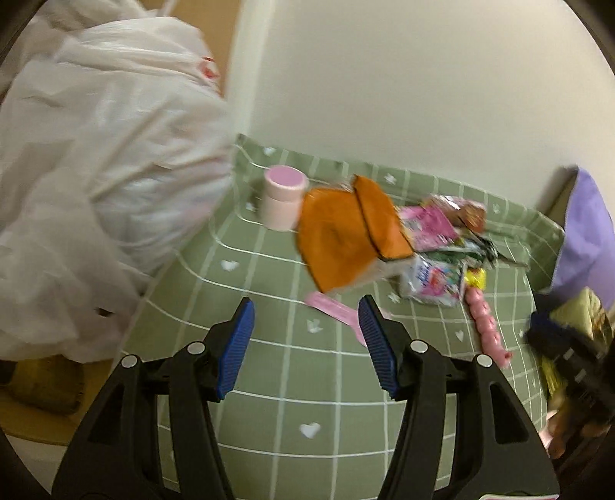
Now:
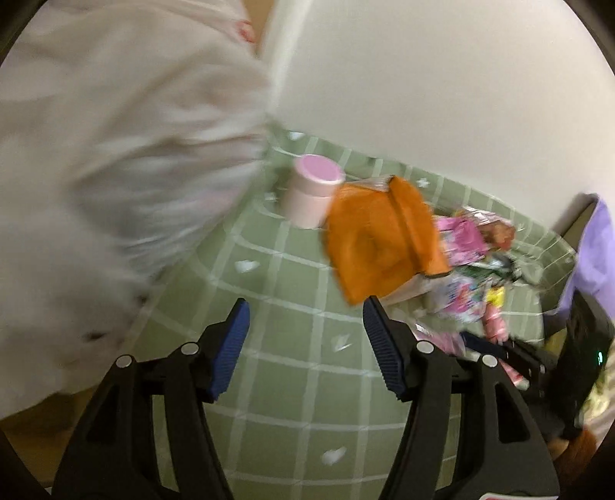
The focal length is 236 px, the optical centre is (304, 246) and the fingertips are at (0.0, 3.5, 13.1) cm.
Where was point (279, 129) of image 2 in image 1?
[255, 146]
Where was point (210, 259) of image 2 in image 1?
[197, 260]
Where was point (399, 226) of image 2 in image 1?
[362, 219]
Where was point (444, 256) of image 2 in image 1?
[408, 242]
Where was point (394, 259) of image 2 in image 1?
[356, 248]
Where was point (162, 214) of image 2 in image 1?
[154, 222]
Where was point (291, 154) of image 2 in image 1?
[263, 167]
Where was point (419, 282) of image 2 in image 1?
[380, 266]
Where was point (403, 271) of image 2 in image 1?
[365, 258]
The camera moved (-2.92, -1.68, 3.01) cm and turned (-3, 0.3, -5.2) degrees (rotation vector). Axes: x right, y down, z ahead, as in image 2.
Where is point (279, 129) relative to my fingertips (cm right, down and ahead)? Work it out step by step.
Match in image 1: (255, 146)
Lens distortion: too large to triangulate
Estimated depth ≈ 26.9 cm
Right of the camera ≈ -3.1 cm
Down from the camera ≈ -14.6 cm
Offset = (right, down, depth) − fingertips = (-3.1, -14.6, 26.9) − (0.0, 3.5, 13.1) = (-3.1, -18.1, 13.8) cm
Between the fingers? no
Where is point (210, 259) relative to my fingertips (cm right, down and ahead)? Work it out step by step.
Match in image 1: (197, 260)
Lens distortion: small
Without the rotation = (197, 260) rotated by (3, -0.3, 5.2) degrees = (195, 238)
Disparity in y = 238 − 259 = -21 px
Pixels from centre = 238 − 246 = -8 px
Depth = (focal length × move down − pixels from centre × move ahead) ÷ disparity = (236 × (-1.68) − (-8) × 3.01) ÷ (-21) = (-396.48 − (-24.08)) ÷ (-21) = -372.4 ÷ (-21) = 17.7 cm
Right of the camera ≈ -7.5 cm
Down from the camera ≈ 1.0 cm
Offset = (right, down, depth) − fingertips = (-7.5, 1.0, 17.7) − (0.0, 3.5, 13.1) = (-7.5, -2.5, 4.6) cm
Between the fingers? no
